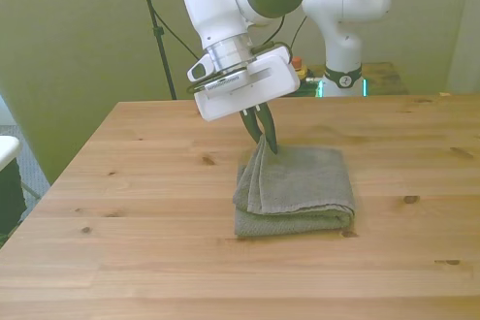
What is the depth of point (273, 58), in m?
0.658
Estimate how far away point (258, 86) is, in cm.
68.1
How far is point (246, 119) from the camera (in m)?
0.713
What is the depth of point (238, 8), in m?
0.677
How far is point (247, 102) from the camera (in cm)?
69.5
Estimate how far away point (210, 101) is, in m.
0.716
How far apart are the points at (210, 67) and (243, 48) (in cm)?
6.8
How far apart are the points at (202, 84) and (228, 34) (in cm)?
11.0
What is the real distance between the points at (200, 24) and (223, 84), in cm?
11.3
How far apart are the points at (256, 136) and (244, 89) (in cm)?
9.1
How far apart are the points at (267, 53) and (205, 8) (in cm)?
12.7
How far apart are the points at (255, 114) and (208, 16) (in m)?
0.189
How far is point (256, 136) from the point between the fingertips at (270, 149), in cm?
3.8
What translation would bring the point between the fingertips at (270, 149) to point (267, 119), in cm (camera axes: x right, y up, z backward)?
-0.4, 5.7, 2.2
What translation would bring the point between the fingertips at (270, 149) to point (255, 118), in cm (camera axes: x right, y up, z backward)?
-2.7, 5.9, 1.0
